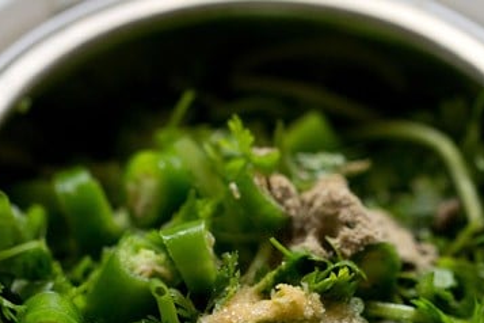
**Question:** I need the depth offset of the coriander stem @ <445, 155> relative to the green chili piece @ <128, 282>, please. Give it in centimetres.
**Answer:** 3.7 centimeters.

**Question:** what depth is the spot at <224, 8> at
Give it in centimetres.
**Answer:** 25.4 centimeters.

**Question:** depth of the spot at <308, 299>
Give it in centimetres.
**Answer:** 21.2 centimeters.

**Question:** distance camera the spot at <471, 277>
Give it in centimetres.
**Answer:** 23.5 centimeters.

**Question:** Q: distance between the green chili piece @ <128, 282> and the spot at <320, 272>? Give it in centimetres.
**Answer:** 2.6 centimeters.

